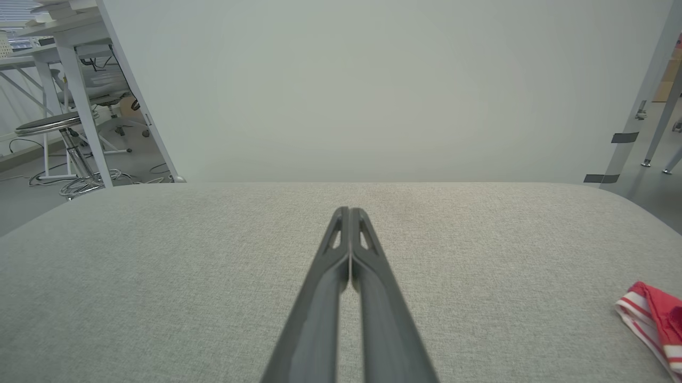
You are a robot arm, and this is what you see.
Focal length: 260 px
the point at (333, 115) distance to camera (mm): 636
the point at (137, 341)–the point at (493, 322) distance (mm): 318
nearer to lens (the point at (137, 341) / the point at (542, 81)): point at (137, 341)
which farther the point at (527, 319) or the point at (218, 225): point at (218, 225)
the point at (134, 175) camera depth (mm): 1694
